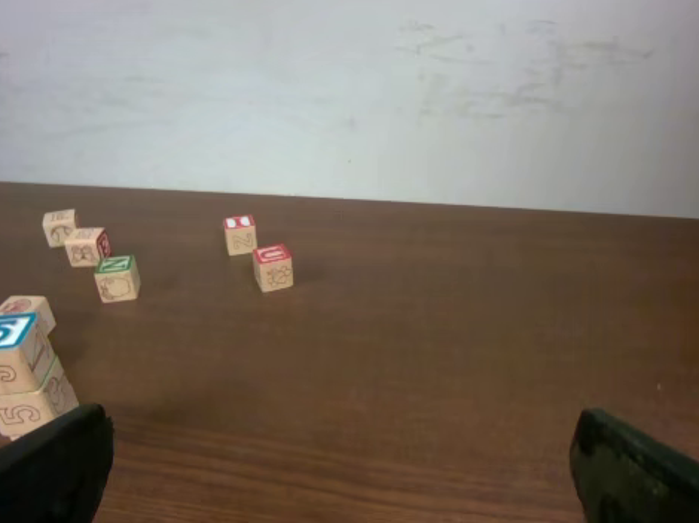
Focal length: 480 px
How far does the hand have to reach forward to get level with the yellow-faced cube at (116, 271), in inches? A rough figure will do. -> Around 12in forward.
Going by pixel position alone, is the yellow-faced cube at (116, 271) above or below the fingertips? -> The yellow-faced cube at (116, 271) appears above the fingertips in the image.
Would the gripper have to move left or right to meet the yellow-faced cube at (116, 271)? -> The answer is left.
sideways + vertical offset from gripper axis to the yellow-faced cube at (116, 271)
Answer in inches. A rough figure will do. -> Shift 8in left and 5in down.
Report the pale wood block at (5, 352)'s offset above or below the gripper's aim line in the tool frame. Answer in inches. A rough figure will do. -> It's 3in down.
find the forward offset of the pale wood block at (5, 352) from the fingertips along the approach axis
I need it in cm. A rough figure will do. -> Approximately 13cm.
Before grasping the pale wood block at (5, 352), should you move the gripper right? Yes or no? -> No
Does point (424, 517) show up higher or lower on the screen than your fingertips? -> Point (424, 517) is lower in the photo.
